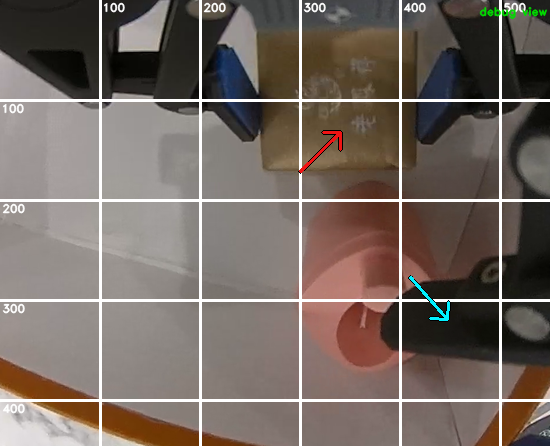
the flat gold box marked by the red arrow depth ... 12.7 cm
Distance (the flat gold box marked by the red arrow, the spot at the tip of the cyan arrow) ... 6.8 cm
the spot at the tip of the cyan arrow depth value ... 7.8 cm
